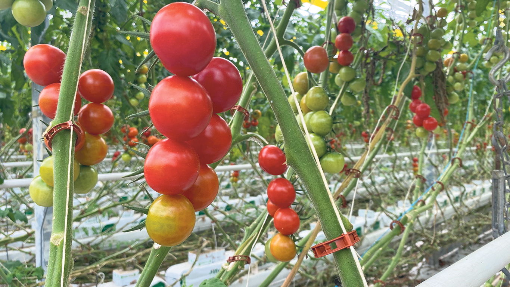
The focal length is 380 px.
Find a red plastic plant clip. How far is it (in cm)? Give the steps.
Location: (338, 242)
Edges: (313, 253), (357, 236)
Span in pixels = √((357 - 313)² + (253 - 236)²) = 47 px
Real span ≈ 2.8 cm
Depth = focal length × real span / span in pixels = 380 × 2.8 / 47 = 22.6 cm
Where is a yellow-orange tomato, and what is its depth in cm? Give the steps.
Location: (170, 220)
Edges: (157, 243), (183, 196)
Span in pixels = √((183 - 157)² + (243 - 196)²) = 54 px
Real span ≈ 3.3 cm
Depth = focal length × real span / span in pixels = 380 × 3.3 / 54 = 23.2 cm
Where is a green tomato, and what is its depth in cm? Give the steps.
Location: (49, 170)
Edges: (39, 171), (79, 170)
Span in pixels = √((79 - 39)² + (171 - 170)²) = 40 px
Real span ≈ 2.9 cm
Depth = focal length × real span / span in pixels = 380 × 2.9 / 40 = 27.6 cm
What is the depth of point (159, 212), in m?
0.234
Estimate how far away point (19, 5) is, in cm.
34.0
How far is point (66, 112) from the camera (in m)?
0.244
